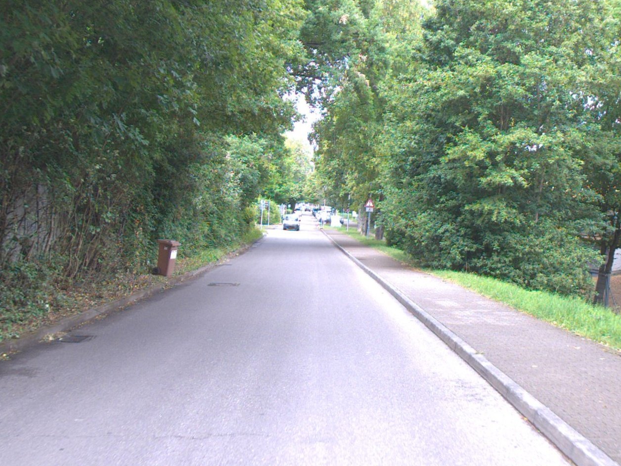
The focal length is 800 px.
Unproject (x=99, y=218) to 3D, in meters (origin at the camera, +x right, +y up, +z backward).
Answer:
(-4.29, 0.28, -16.58)

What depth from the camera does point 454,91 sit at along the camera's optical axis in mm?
25808

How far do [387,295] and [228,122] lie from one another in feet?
17.9

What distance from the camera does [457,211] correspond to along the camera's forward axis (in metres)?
28.3

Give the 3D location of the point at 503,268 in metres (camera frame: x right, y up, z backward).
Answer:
(6.53, -1.14, -26.72)

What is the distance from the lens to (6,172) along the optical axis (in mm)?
11149

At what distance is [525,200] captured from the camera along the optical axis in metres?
26.9

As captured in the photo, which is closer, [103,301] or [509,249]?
[103,301]

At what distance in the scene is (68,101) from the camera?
1081 cm

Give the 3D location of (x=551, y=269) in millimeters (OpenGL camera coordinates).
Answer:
(8315, -1190, -27101)

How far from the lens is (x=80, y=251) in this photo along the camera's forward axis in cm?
1528

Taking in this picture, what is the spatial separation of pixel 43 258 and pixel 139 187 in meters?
5.01

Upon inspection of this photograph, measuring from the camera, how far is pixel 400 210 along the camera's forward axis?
96.4ft

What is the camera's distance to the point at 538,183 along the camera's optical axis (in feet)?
85.7

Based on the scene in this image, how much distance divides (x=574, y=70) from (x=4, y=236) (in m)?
20.2

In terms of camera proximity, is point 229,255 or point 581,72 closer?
point 581,72

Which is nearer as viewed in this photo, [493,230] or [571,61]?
[571,61]

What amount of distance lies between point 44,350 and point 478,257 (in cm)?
2015

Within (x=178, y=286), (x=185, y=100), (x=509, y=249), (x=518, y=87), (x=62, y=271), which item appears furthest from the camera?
(x=509, y=249)

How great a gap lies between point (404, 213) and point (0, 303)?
1909cm

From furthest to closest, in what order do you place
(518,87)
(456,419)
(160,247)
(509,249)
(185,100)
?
1. (509,249)
2. (518,87)
3. (160,247)
4. (185,100)
5. (456,419)

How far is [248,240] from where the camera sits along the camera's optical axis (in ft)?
165

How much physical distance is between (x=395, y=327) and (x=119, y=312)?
16.1 ft
